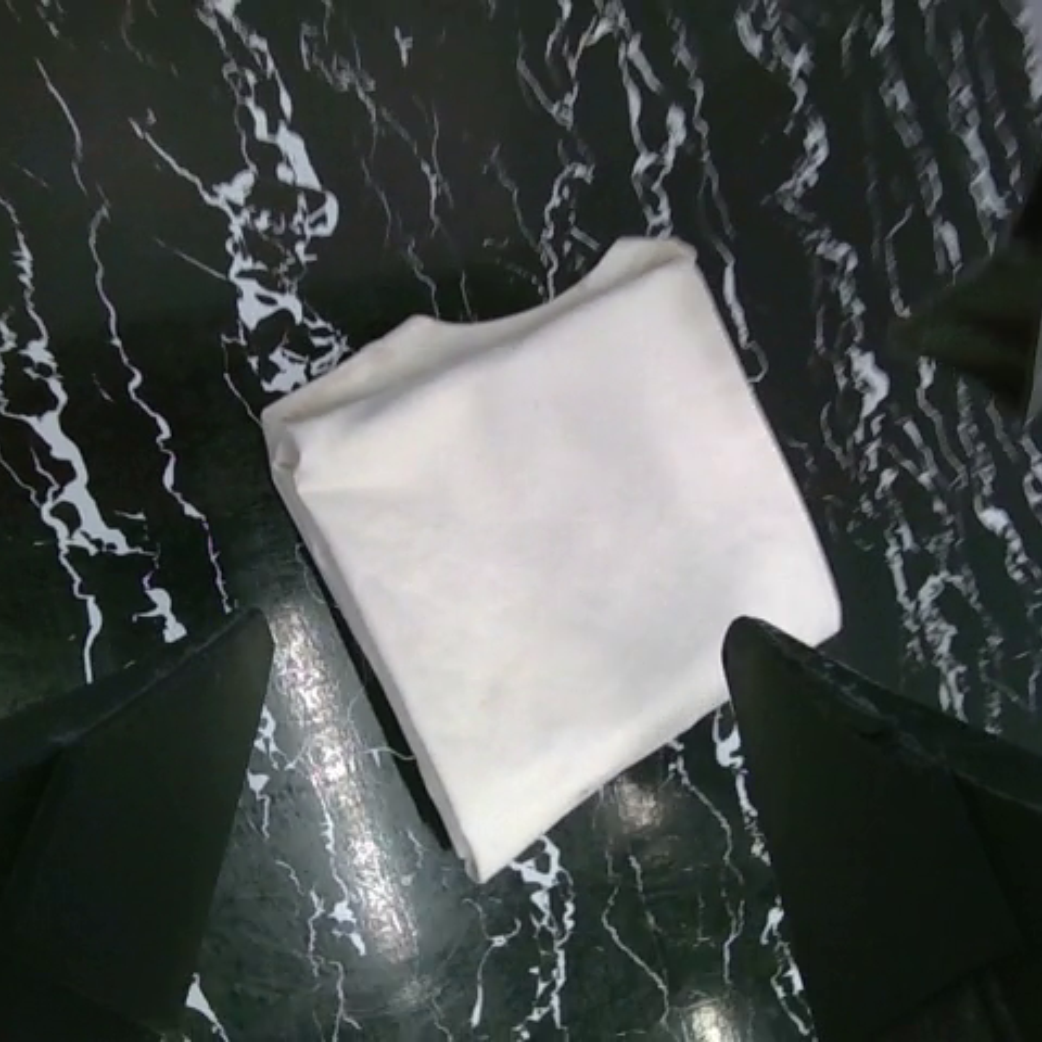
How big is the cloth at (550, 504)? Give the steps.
Actual size ≈ 21.8 cm
Opposite edges: (463, 327), (667, 739)
Apparent size = √((667 − 463)² + (739 − 327)²) = 460 px
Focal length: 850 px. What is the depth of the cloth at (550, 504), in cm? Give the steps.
Depth = focal length × actual size ÷ apparent size = 850 × 21.8 ÷ 460 = 40.3 cm
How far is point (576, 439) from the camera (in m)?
0.40
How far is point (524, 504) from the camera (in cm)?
38.2
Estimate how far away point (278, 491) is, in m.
0.36
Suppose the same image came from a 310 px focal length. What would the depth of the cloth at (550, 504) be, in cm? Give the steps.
Depth = focal length × actual size ÷ apparent size = 310 × 21.8 ÷ 460 = 14.7 cm
